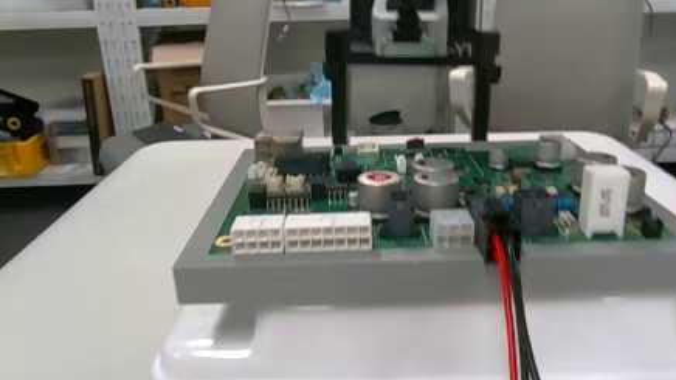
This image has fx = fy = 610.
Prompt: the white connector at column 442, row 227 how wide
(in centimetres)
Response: 1.7 centimetres

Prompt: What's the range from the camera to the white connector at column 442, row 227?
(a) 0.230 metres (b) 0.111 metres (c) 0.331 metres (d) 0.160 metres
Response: (a) 0.230 metres

